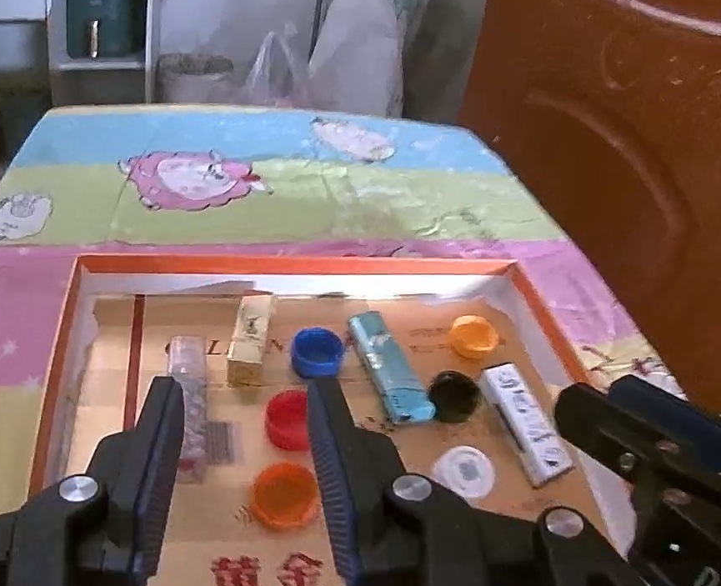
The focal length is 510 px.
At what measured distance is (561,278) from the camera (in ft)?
1.42

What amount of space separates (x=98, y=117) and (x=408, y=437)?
468mm

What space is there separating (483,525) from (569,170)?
832mm

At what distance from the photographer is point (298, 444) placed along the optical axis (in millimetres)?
239

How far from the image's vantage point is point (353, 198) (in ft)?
1.47

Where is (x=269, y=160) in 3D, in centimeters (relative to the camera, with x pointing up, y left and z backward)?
(12.7, 8.5, -47.3)

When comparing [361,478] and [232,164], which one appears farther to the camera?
[232,164]

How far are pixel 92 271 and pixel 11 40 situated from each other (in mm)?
1776

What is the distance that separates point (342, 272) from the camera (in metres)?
0.33

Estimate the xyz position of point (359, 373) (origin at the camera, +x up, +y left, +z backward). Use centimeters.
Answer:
(-4.6, 0.0, -29.3)

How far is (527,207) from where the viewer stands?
0.53m

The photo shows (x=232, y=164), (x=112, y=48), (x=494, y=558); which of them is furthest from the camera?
(x=112, y=48)

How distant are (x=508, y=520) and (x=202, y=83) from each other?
175.8cm

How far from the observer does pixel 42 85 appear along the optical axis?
4.662 ft

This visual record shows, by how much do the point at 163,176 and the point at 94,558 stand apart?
0.40 m

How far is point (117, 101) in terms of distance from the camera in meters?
1.49

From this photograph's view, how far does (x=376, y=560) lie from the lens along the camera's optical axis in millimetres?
72

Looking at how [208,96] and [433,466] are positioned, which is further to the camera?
[208,96]

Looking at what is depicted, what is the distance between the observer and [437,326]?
0.34 m

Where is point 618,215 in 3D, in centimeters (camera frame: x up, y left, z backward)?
(10.7, -40.0, -70.5)

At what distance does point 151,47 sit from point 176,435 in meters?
1.62

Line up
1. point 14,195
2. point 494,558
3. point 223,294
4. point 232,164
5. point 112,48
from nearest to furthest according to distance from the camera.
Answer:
point 494,558 → point 223,294 → point 14,195 → point 232,164 → point 112,48

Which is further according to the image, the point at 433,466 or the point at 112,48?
the point at 112,48
